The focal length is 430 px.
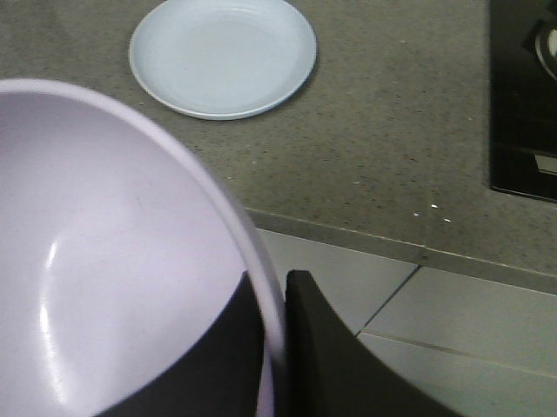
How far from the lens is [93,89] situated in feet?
1.681

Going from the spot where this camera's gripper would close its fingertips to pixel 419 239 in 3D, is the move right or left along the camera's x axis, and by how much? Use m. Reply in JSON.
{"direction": "right", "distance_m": 0.138}

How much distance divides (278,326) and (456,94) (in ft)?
1.637

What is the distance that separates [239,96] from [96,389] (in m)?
0.393

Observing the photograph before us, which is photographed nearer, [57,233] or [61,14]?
[57,233]

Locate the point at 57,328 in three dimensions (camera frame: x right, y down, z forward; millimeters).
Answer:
(-80, 49, 158)

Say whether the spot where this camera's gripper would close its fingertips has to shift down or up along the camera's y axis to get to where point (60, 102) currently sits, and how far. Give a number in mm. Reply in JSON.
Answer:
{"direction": "up", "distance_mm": 58}

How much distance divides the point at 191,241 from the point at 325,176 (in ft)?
1.053

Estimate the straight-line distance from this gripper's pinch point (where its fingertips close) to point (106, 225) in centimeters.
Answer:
7.5

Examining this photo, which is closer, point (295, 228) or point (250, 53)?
point (295, 228)

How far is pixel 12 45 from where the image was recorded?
557mm

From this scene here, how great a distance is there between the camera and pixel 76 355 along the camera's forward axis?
0.154 metres

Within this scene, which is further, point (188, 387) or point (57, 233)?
point (57, 233)

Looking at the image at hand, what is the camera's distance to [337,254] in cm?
42.5

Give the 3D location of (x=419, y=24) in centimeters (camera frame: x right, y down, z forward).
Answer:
(19.2, -23.2, 58.8)

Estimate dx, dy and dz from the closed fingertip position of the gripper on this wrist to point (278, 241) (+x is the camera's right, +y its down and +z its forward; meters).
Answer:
(0.000, 0.019, 0.326)

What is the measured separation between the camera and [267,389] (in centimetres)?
10.1

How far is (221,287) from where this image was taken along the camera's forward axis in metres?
0.140

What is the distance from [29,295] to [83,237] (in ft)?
0.093

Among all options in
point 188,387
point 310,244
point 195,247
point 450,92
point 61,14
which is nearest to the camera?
point 188,387

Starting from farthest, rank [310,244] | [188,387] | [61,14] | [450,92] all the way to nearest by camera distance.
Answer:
1. [61,14]
2. [450,92]
3. [310,244]
4. [188,387]

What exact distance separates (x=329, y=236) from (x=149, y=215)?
29.0 cm

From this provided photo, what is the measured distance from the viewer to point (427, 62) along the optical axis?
0.548 meters

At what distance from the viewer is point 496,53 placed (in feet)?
1.831

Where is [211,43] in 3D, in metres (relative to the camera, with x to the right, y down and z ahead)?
(-0.085, -0.191, 0.542)

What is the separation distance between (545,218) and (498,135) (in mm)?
106

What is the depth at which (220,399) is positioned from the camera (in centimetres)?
6.1
